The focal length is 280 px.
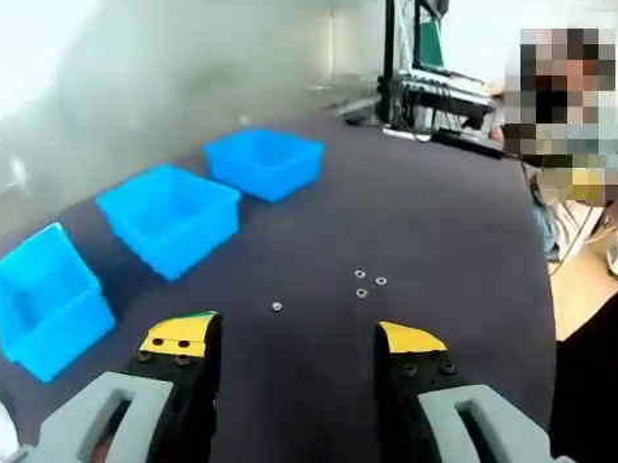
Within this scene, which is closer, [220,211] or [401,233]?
[220,211]

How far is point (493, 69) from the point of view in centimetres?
201.2

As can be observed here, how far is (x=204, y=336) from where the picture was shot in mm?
89

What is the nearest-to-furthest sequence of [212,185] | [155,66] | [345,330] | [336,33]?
1. [345,330]
2. [212,185]
3. [155,66]
4. [336,33]

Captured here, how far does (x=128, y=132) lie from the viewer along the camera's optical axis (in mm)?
434

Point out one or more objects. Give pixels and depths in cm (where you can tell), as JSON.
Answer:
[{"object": "dark bench", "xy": [437, 226], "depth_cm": 33.5}, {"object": "frosted glass wall", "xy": [138, 57]}]

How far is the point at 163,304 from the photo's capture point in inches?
9.24

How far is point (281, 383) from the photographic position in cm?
18.2

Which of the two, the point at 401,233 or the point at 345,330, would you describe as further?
the point at 401,233

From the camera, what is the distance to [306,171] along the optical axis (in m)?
0.407

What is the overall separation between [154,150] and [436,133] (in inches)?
25.77

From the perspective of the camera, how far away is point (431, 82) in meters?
0.599

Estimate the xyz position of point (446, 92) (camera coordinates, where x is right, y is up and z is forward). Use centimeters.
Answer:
(36.0, 34.6, 58.4)

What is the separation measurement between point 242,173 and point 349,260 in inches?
8.03

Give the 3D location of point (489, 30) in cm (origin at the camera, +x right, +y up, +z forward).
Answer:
(188.9, 197.4, 179.9)

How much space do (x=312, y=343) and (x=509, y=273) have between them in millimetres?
234

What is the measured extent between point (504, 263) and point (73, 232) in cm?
59.7

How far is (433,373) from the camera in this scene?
0.234 ft
